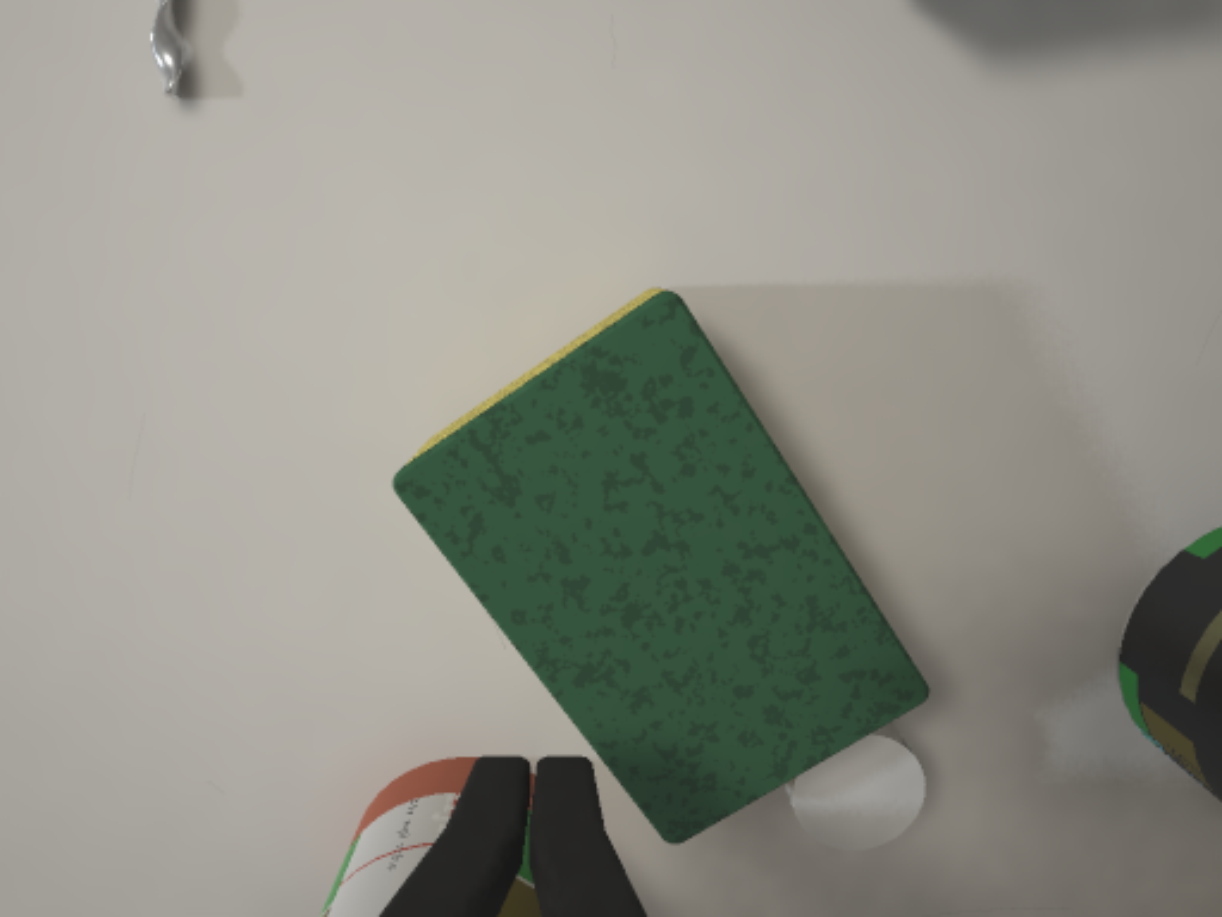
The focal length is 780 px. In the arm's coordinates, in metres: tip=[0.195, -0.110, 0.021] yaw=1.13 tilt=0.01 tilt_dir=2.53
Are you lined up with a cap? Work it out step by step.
Cap: pixel (860, 794)
Where the gripper would land: (545, 680)
Offset right in the picture: about 0.077 m
Offset up in the picture: about -0.042 m
Picture right, in the arm's axes = (cos(yaw), sin(yaw)) = (cos(1.13), sin(1.13)) = (0.427, 0.904)
Picture up, in the arm's axes = (-sin(yaw), cos(yaw)) = (-0.904, 0.427)
Move = offset right * picture right + offset up * picture up = 0.077 * (0.427, 0.904) + (-0.042) * (-0.904, 0.427) = (0.071, 0.052) m
Goal = tip + move = (0.195, -0.110) + (0.071, 0.052) = (0.266, -0.058) m
Distance to move = sqrt(0.071^2 + 0.052^2) = 0.088 m
Lined up (within 0.02 m)? 0.088 >= 0.02, so no
